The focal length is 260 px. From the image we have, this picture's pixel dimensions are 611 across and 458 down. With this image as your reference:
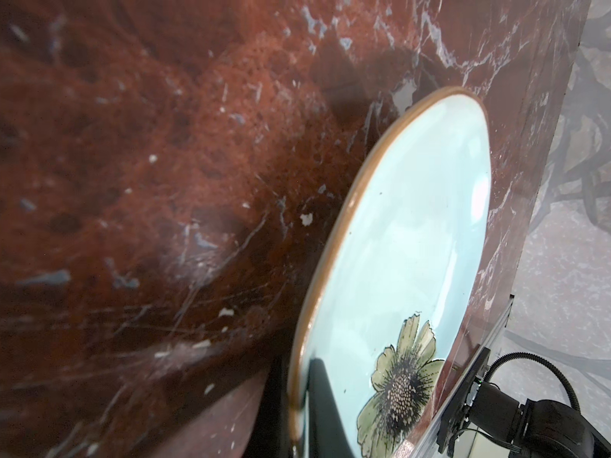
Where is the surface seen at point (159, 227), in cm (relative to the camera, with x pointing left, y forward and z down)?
(3.7, 6.6, 0.0)

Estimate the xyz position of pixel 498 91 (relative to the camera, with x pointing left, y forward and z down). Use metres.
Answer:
(-0.163, 0.216, -0.109)

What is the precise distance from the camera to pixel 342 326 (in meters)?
0.117

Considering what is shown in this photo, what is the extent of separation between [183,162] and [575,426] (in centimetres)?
53.1

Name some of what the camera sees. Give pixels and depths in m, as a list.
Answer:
- plate (408, 237): 0.143 m

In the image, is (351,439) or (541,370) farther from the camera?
(541,370)

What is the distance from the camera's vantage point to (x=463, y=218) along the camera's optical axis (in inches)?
7.15

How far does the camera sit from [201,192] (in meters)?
0.071

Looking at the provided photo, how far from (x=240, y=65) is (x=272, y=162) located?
2.7 cm

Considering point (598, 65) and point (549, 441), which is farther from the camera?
point (598, 65)

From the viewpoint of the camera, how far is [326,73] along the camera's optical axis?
3.56 inches

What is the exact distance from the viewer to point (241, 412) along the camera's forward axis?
0.328 feet

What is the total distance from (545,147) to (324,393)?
584 mm

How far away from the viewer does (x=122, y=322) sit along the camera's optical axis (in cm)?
6.5

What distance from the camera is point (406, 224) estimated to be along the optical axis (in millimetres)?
138

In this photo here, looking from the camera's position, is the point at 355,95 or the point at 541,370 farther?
the point at 541,370

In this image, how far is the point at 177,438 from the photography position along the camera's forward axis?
8.3 cm

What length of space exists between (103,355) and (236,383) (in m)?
0.046
